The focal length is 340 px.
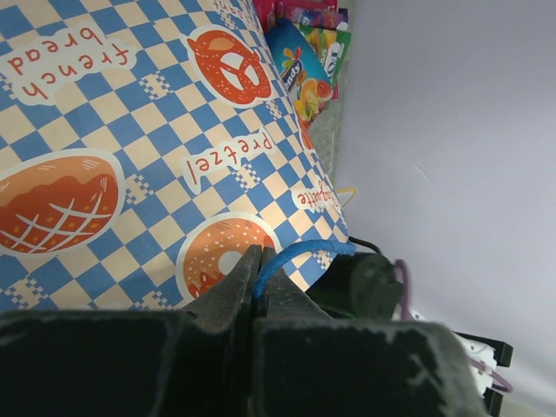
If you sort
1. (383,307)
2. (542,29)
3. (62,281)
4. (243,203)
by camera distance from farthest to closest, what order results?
(542,29), (383,307), (243,203), (62,281)

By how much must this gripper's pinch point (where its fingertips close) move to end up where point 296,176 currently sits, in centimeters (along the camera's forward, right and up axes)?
(3.8, 1.0, 3.8)

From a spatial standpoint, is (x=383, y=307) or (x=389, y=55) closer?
(x=383, y=307)

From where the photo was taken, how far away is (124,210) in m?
0.15

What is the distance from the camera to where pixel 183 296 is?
148 mm

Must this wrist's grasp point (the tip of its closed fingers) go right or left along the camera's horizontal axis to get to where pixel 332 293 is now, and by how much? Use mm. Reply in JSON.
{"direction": "right", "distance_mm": 44}

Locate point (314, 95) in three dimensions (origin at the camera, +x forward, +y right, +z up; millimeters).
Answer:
(575, 64, 195)

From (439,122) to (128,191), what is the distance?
2.584 ft

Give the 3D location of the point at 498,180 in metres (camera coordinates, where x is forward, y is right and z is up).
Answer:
(0.727, 0.478, 0.066)

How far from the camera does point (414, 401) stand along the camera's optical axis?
0.03 metres

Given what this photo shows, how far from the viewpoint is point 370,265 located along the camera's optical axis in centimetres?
27.9

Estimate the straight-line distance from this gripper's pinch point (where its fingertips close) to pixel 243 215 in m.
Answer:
0.03

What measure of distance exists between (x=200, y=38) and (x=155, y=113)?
50mm

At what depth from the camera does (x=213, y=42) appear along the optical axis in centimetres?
17.9

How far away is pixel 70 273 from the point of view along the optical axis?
0.452 feet

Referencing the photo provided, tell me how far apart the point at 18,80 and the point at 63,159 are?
38 mm

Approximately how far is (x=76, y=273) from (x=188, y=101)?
0.09m

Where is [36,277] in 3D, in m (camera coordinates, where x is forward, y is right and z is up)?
(0.135, -0.097, -0.027)

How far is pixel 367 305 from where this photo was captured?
0.27 meters

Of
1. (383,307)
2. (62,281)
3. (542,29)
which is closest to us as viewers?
(62,281)

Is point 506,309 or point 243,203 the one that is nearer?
point 243,203

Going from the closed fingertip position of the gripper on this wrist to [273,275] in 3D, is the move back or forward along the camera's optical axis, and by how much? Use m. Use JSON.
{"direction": "back", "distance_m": 0.043}

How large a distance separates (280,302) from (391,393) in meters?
0.06

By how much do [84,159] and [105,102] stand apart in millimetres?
28

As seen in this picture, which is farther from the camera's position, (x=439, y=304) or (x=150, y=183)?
(x=439, y=304)

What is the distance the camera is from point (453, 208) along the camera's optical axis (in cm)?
78.9

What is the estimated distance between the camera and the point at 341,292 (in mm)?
271
